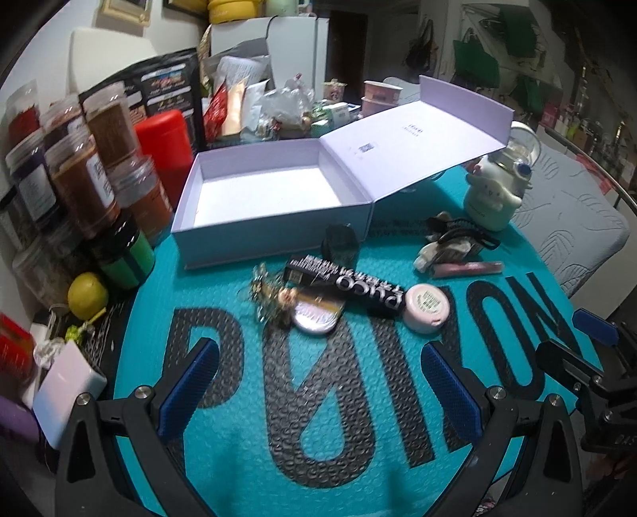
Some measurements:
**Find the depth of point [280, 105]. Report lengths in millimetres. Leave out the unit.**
434

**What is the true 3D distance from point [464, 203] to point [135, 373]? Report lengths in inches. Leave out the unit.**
20.6

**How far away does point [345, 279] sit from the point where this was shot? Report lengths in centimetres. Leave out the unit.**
22.2

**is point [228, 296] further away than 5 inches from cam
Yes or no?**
yes

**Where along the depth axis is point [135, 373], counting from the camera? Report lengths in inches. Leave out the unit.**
6.7

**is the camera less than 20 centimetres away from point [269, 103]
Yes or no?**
no

